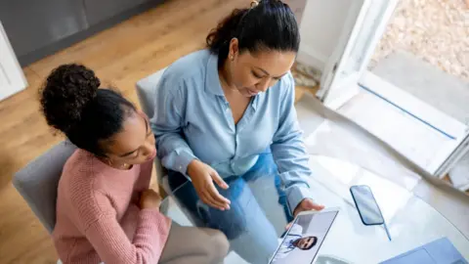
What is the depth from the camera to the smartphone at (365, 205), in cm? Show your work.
Edges: (358, 184), (375, 224)
True span parallel to the image plane ≈ 13.1 cm
Span in pixels = √((375 - 358)² + (224 - 184)²) = 43 px
Focal length ≈ 370 px
Depth = focal length × true span / span in pixels = 370 × 13.1 / 43 = 112.7 cm
